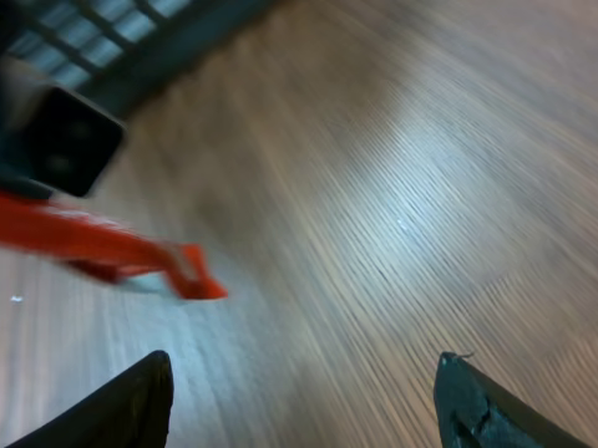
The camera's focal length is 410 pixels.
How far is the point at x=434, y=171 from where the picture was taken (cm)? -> 21.7
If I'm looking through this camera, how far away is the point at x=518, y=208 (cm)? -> 19.0
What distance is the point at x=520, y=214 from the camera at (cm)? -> 18.8
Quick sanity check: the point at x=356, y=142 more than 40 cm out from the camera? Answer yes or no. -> No
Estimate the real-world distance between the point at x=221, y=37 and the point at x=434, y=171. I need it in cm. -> 25.0
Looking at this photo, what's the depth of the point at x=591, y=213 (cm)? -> 17.5
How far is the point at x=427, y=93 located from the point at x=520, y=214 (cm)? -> 9.4
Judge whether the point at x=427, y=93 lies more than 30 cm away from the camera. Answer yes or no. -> No
